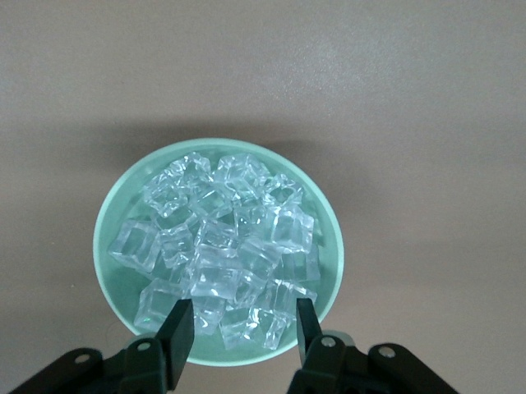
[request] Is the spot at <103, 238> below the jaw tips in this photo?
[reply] no
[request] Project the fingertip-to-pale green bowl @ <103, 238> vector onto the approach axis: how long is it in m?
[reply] roughly 0.011 m
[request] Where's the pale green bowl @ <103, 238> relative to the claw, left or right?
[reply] left
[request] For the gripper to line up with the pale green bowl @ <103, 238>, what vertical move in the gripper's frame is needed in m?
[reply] up: 0.037 m
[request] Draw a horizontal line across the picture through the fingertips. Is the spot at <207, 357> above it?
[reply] no
